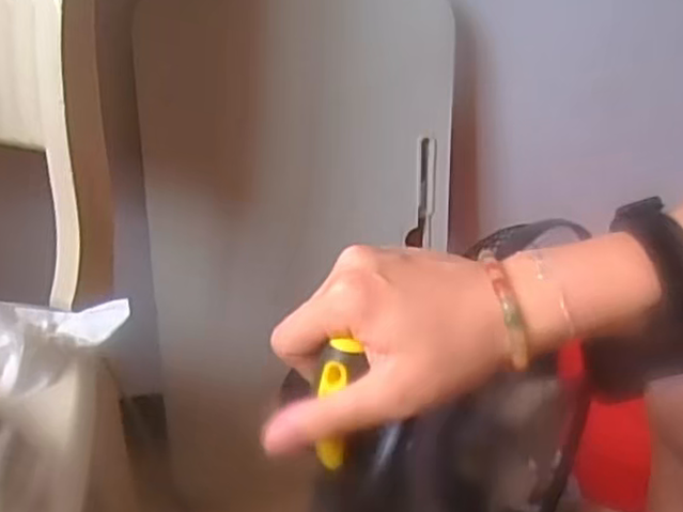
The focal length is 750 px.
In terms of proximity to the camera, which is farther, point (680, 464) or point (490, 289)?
point (680, 464)

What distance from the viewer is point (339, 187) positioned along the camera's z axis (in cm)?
97.8

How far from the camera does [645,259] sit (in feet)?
1.107

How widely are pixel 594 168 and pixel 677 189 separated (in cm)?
8.8

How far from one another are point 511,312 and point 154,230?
67.3cm

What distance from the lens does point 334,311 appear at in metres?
0.340

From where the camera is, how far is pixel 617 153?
79.8 centimetres

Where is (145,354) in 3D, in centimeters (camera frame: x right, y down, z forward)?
(-26.6, 13.4, 102.9)

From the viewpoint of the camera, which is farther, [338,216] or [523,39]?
[338,216]

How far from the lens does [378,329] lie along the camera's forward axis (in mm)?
333

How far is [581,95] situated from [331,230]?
384mm

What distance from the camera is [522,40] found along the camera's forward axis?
2.415ft

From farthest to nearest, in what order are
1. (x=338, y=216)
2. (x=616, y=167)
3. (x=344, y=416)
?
1. (x=338, y=216)
2. (x=616, y=167)
3. (x=344, y=416)

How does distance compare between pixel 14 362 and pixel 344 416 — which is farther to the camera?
pixel 14 362

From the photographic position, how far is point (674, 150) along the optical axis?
0.771m

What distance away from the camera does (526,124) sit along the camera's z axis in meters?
0.820

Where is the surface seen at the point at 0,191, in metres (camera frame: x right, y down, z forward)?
(-0.398, -0.075, 0.886)

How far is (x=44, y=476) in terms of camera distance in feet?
1.512

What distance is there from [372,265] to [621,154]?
1.798 ft

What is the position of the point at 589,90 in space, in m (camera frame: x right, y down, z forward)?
(0.247, -0.165, 0.745)

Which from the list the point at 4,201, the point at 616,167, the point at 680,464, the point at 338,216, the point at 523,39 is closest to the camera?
the point at 680,464

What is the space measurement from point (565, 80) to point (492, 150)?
0.485ft

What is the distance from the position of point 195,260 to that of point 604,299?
70.6 centimetres
